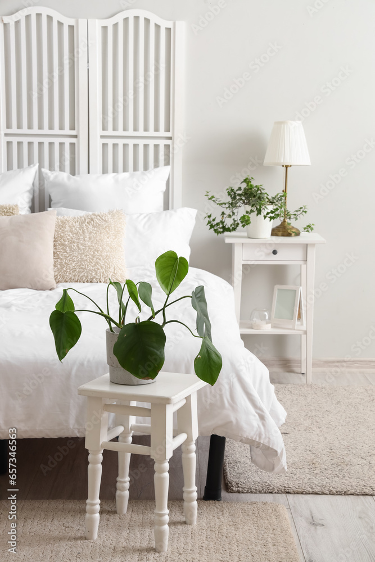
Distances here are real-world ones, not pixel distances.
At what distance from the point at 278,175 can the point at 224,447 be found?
1.89 metres

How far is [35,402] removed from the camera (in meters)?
1.59

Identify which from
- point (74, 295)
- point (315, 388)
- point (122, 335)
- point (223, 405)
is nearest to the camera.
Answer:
point (122, 335)

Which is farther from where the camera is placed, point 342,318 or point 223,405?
point 342,318

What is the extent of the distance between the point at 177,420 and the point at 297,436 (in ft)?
2.92

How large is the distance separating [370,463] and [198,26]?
2.42m

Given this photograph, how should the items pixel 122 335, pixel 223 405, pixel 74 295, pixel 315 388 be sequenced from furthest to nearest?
pixel 315 388, pixel 74 295, pixel 223 405, pixel 122 335

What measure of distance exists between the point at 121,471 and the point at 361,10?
2774 millimetres

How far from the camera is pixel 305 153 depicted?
2898 mm

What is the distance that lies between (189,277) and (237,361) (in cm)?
93

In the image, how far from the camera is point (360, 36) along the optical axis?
3066 mm

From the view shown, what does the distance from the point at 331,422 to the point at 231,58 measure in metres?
2.04

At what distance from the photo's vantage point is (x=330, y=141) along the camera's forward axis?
313 centimetres

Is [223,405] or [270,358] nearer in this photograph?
[223,405]

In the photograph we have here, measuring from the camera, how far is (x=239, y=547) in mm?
1506

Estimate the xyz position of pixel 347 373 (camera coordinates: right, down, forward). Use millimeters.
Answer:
(927, 535, 3146)

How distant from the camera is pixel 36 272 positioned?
7.47 feet

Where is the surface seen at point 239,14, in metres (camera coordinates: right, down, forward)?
(0.29, -1.49, 3.04)

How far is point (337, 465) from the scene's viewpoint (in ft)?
6.61

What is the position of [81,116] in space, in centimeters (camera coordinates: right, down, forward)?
(-60, -93, 307)

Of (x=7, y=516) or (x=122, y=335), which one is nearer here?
(x=122, y=335)

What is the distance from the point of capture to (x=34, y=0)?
3016mm

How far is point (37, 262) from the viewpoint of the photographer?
7.50 ft
